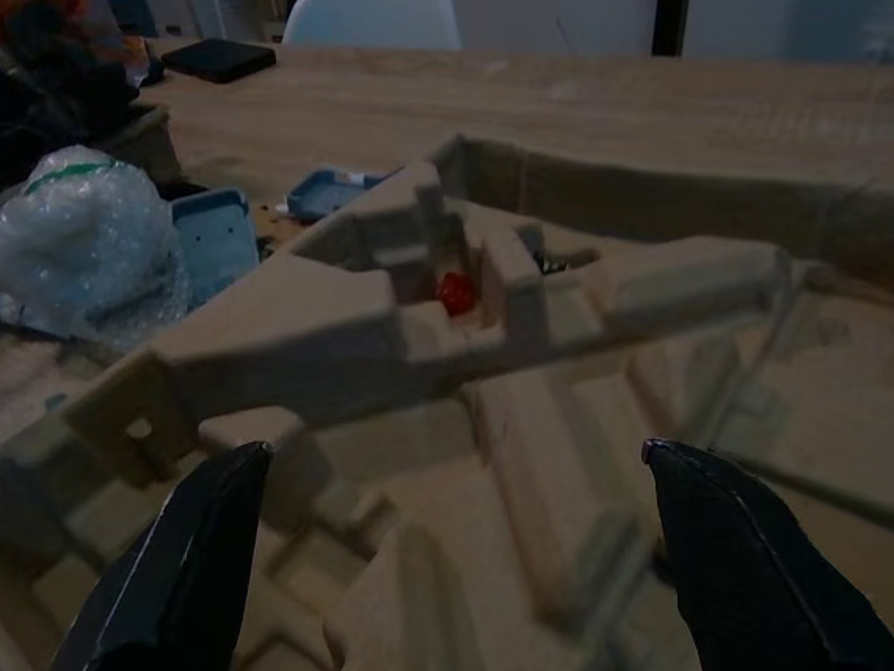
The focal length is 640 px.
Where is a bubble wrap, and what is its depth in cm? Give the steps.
Position in the image: (83, 246)
Edge pixels: (43, 318), (155, 188)
Apparent size = √((155 − 43)² + (318 − 188)²) = 172 px
True size ≈ 8.3 cm
Distance from the camera = focal length × true size ÷ apparent size = 640 × 8.3 ÷ 172 = 30.9 cm
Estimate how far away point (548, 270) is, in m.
0.263
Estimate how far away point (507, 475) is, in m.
0.175
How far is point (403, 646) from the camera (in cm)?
14.1
